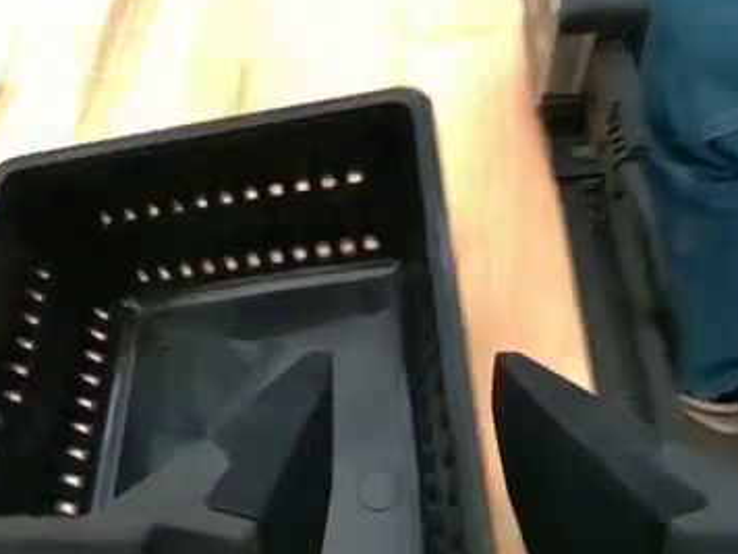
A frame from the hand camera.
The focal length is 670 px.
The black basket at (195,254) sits 110 millimetres from the gripper's fingertips.
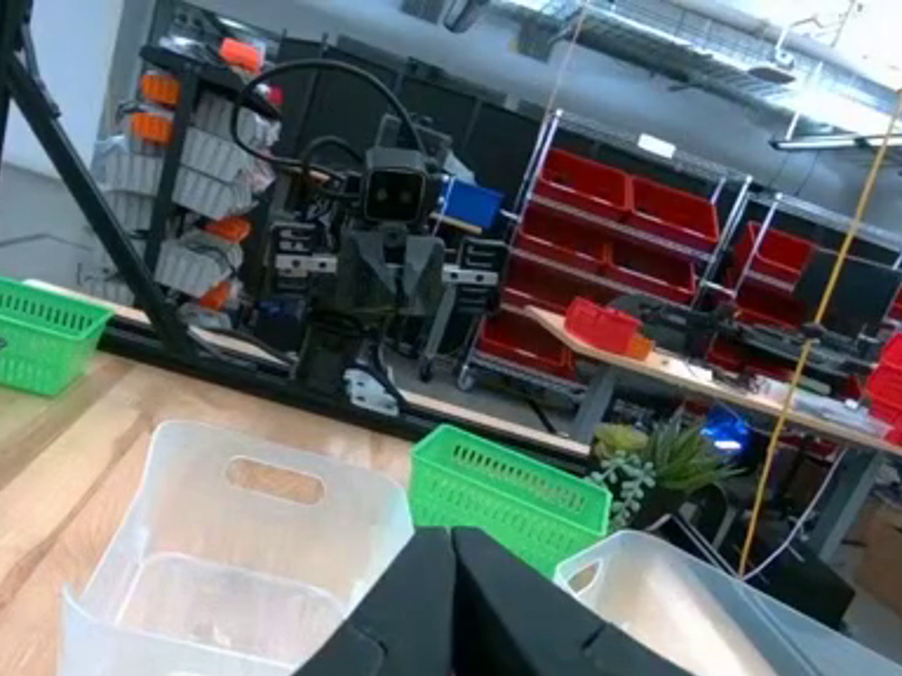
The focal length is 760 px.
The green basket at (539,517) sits 434 millimetres from the gripper's fingertips.
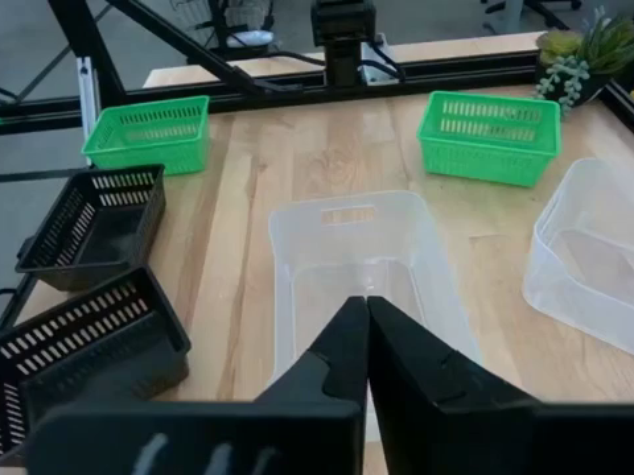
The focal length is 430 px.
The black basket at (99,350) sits 356 millimetres from the gripper's fingertips.
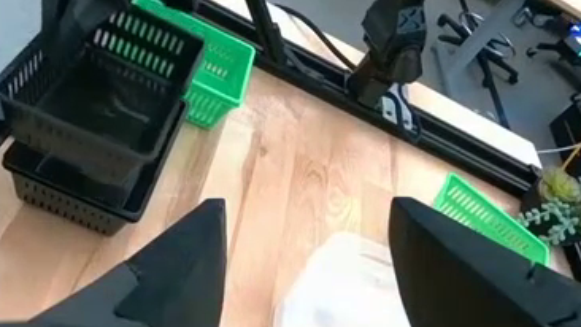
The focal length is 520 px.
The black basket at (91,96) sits 413 millimetres from the gripper's fingertips.
